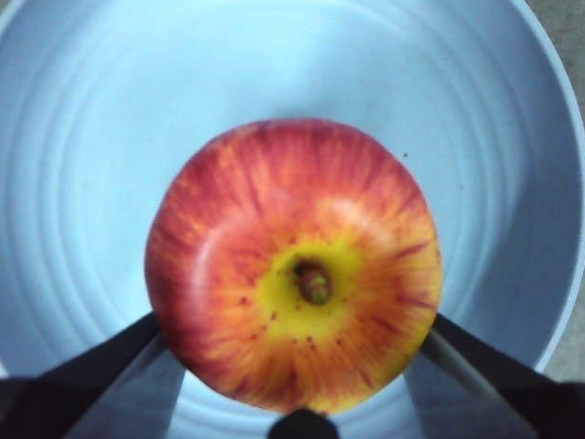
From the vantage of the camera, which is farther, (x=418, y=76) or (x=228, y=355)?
(x=418, y=76)

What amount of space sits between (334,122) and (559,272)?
0.308 ft

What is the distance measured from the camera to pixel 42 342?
14.1 cm

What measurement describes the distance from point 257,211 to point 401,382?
104mm

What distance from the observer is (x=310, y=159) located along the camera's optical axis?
0.081 m

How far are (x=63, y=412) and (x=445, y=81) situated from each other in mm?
148

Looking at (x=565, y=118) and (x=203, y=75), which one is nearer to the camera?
(x=565, y=118)

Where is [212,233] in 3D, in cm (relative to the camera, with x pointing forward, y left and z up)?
(8.0, 1.5, -0.3)

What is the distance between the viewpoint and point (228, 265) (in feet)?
0.266

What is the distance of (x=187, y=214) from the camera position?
0.081 m

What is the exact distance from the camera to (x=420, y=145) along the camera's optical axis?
0.153 meters

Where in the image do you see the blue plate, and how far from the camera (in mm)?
[102,107], 154 mm

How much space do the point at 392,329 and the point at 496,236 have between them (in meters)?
0.083

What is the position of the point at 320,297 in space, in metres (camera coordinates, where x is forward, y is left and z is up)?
(0.082, -0.005, -0.015)

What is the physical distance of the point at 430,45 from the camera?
152mm

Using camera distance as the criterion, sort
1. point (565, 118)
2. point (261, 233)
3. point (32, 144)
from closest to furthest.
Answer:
point (261, 233) → point (565, 118) → point (32, 144)

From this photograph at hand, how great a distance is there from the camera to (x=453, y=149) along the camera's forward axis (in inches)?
6.02

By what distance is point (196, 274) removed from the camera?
0.081 meters

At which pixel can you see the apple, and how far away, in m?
[294,267], 0.083 m
